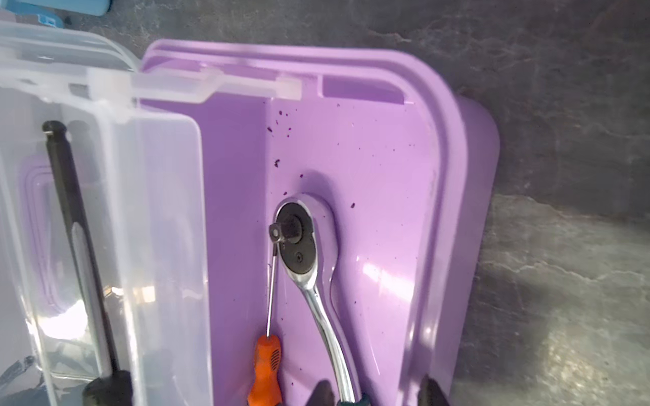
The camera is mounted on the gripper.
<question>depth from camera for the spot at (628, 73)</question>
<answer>0.101m.</answer>
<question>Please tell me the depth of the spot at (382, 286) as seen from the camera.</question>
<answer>0.169m.</answer>
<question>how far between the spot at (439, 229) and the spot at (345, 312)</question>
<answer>0.107m.</answer>
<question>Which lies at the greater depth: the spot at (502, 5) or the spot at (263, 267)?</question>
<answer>The spot at (263, 267).</answer>
